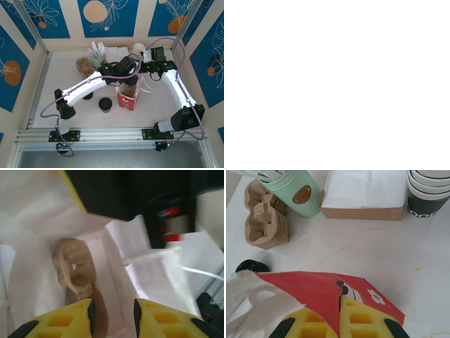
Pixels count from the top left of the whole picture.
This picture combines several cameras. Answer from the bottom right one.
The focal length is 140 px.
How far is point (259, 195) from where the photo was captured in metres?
0.438

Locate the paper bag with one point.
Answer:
(307,288)

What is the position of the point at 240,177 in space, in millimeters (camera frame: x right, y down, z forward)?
(-496, -394, 699)

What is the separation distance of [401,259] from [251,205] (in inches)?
17.45

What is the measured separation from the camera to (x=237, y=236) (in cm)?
53.4

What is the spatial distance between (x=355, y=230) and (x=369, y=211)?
64 mm

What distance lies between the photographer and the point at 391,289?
0.306 metres

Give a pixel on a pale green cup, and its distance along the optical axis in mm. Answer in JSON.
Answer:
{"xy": [292, 191], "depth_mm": 327}

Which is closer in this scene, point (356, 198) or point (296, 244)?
point (356, 198)

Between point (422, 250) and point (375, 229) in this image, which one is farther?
point (375, 229)

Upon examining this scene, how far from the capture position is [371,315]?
0.067 metres

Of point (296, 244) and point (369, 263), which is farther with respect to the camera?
point (296, 244)

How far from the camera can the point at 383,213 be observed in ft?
1.056

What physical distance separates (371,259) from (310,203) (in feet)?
0.740

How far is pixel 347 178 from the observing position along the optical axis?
36.6cm

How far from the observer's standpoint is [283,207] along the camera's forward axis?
433 millimetres

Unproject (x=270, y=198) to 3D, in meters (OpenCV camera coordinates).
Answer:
(-0.188, -0.156, 0.383)

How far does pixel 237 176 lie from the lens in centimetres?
69.0

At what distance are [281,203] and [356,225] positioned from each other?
0.786ft
